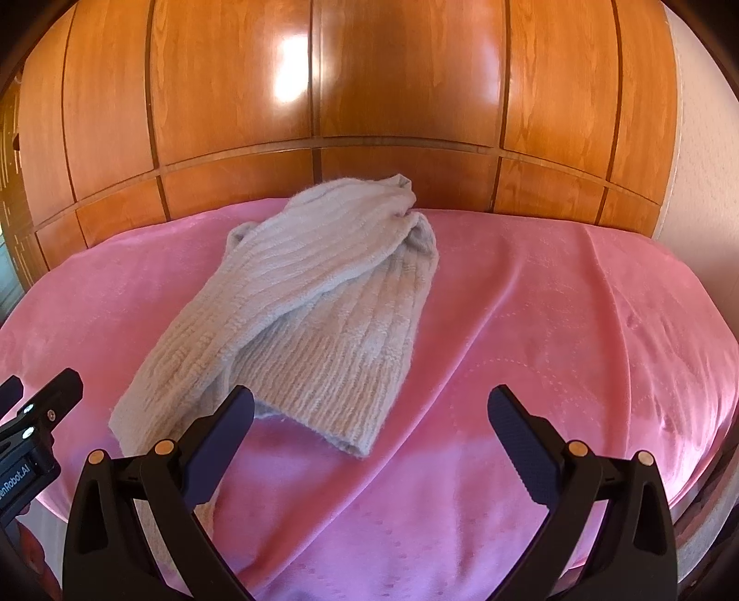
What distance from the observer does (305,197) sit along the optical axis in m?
0.339

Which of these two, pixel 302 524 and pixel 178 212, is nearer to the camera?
pixel 302 524

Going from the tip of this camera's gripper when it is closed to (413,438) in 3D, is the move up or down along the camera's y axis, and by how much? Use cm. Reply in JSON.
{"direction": "down", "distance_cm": 5.1}

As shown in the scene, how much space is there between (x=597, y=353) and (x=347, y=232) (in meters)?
0.324

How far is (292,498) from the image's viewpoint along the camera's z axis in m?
0.148

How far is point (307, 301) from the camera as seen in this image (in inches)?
9.34

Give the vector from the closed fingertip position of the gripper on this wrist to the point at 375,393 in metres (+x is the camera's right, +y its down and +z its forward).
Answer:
(0.005, 0.021, 0.063)

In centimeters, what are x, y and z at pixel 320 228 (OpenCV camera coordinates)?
(-5.4, -9.6, 32.1)

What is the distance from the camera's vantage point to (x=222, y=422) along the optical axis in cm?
7.8

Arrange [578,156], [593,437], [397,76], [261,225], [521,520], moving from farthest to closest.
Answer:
[578,156] → [397,76] → [261,225] → [593,437] → [521,520]

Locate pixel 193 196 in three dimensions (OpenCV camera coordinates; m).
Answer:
(-0.403, -0.265, 0.538)

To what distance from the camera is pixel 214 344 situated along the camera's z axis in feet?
0.595

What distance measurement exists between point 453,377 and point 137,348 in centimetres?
31.0

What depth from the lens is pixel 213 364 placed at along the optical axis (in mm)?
172

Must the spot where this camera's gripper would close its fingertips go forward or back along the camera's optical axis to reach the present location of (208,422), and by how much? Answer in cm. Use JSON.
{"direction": "back", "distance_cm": 5.4}

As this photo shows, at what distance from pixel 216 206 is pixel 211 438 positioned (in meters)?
0.638

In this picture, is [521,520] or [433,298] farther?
[433,298]

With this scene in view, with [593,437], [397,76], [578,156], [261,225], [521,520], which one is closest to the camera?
[521,520]

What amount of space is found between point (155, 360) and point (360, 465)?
6.81 inches

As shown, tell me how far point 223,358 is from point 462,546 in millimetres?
202

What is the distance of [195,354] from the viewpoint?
177mm

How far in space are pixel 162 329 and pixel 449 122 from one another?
611 millimetres

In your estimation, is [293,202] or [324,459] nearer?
[324,459]

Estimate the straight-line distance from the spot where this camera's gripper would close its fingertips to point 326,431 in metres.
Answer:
0.058

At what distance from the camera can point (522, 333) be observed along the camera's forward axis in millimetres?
265

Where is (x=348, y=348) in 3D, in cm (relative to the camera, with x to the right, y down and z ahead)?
(-1.4, 3.0, 22.2)

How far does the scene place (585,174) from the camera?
53.5 centimetres
